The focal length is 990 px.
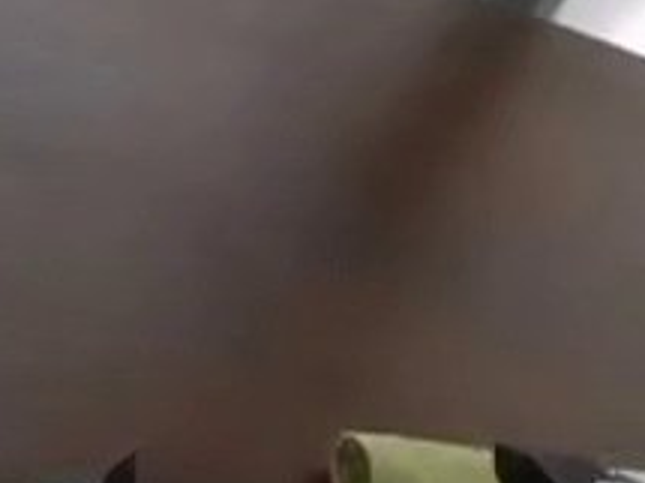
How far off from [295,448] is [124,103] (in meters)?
0.144

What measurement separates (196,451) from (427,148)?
0.683 ft

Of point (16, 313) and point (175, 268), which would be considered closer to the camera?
point (16, 313)

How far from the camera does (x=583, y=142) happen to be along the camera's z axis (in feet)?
1.613

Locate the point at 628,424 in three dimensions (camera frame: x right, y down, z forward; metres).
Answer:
(0.102, 0.061, 0.335)

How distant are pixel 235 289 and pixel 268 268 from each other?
18 millimetres

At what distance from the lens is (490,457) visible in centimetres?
28.1

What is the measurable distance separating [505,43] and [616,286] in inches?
7.65

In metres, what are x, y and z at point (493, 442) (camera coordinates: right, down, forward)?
(0.051, 0.060, 0.297)

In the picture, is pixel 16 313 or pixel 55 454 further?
pixel 16 313

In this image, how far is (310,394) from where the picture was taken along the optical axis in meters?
0.277

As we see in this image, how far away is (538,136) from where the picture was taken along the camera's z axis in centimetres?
47.4

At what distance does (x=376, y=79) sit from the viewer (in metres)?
0.443

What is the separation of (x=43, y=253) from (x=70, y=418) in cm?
5.6

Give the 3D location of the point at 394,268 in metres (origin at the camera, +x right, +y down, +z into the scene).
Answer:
(0.024, 0.009, 0.341)

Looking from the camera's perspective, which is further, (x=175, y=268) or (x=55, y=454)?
(x=175, y=268)

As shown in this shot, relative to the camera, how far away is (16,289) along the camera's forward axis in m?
0.255

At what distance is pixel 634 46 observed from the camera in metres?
0.880

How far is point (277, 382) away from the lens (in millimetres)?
274

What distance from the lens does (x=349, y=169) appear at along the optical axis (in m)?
0.376

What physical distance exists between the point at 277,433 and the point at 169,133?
125mm

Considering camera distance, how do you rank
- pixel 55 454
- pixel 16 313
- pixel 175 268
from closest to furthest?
pixel 55 454
pixel 16 313
pixel 175 268

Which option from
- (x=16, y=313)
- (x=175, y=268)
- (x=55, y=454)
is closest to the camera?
(x=55, y=454)
